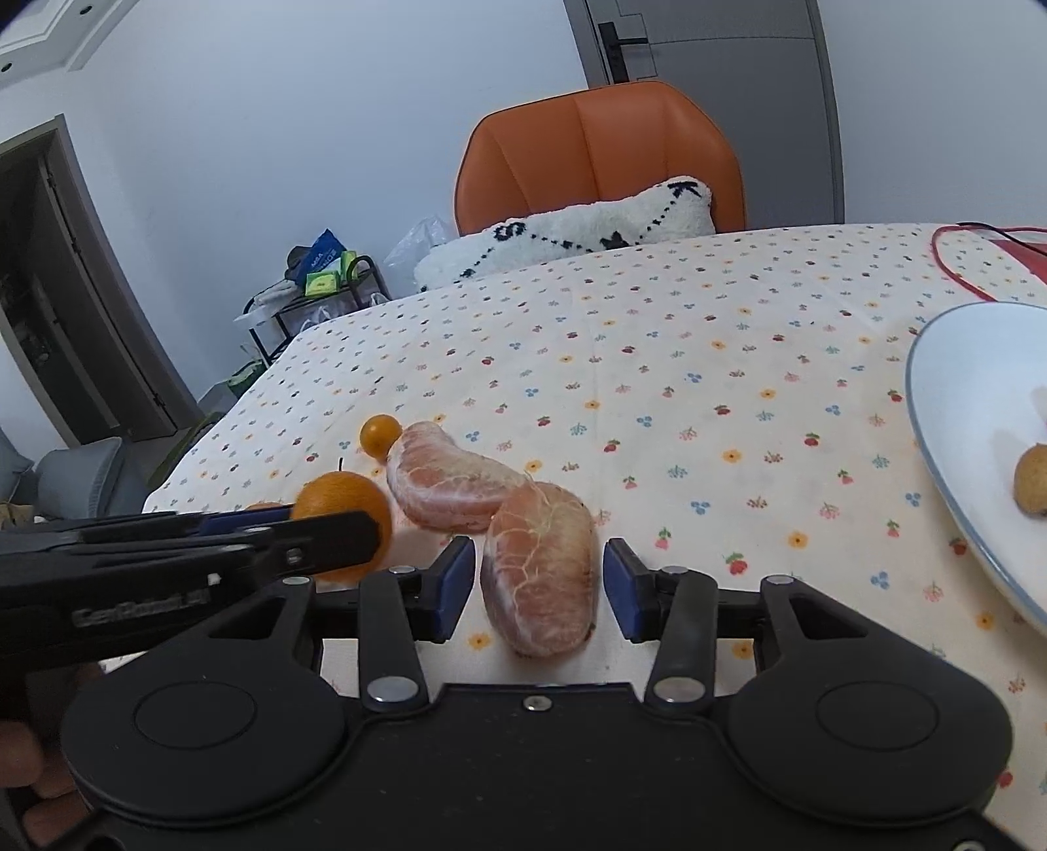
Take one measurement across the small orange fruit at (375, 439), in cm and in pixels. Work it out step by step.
True size ≈ 2.4 cm
Endpoints: (367, 454), (390, 415)
Size in pixels = √((390 - 367)² + (454 - 415)²) = 45 px
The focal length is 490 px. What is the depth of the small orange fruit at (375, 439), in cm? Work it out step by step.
Depth = focal length · true size / size in pixels = 490 · 2.4 / 45 = 26.1 cm
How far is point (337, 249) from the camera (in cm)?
179.6
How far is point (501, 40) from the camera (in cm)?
126.6
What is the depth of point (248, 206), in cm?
171.3
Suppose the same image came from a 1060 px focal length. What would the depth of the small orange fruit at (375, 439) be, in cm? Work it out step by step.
Depth = focal length · true size / size in pixels = 1060 · 2.4 / 45 = 56.5 cm
